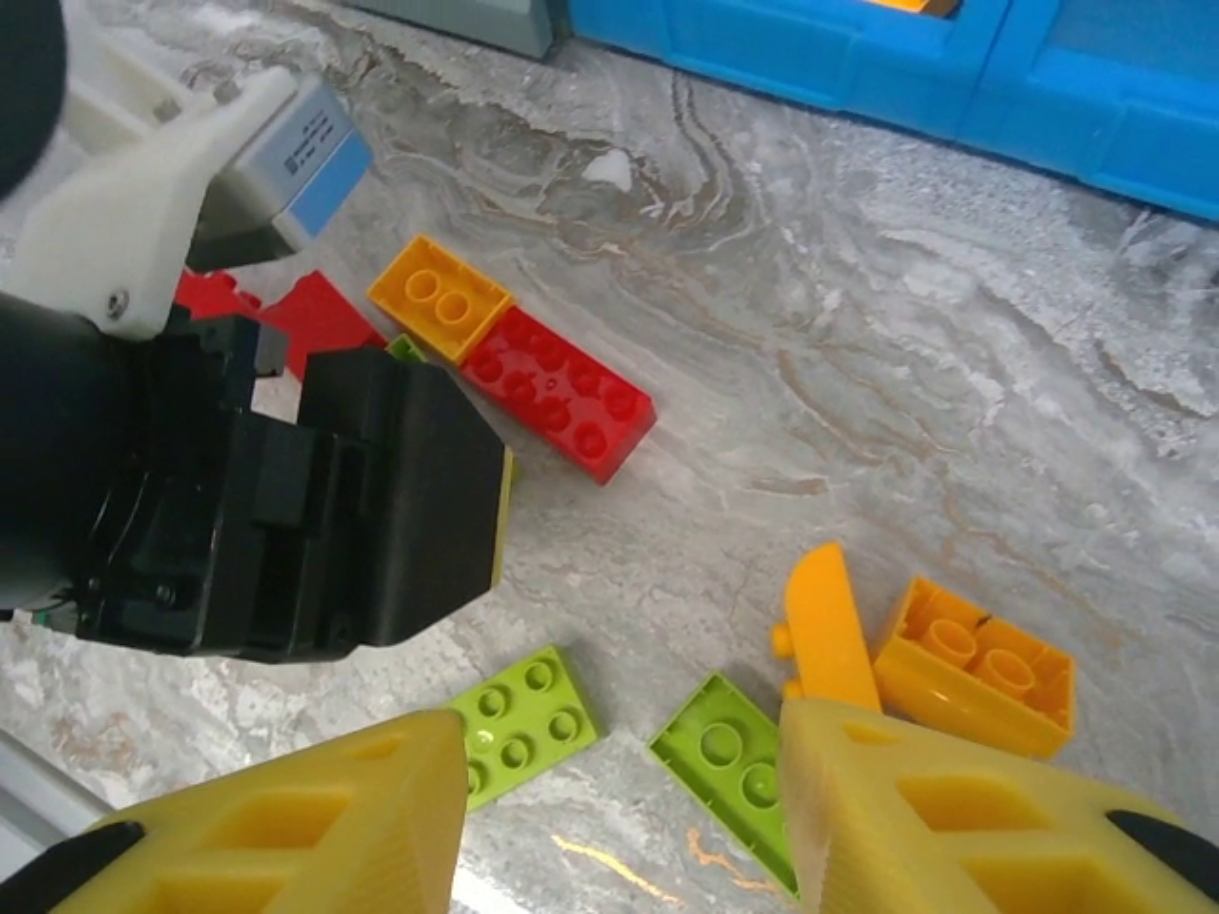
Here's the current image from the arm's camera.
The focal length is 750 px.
Q1. Is the measured width of the red lego located at (557, 389) below 14mm? Write 1 for yes and 0 for no.
A1. 0

Q2. What should the robot do to move the orange lego located at (955, 667) to where the lime green brick located at (526, 718) is? Give the distances along the camera's left/right, up/down and forward/back. (in millimetres) Positive means right and up and forward.
A2. (-118, -21, +22)

Q3. Where is the red lego located at (557, 389) relative to the orange lego located at (955, 667) in the image, left or right?
A3. left

Q4. To place the lime green brick located at (526, 718) at the red lego located at (557, 389), would a person move it down or up in the picture?
A4. up

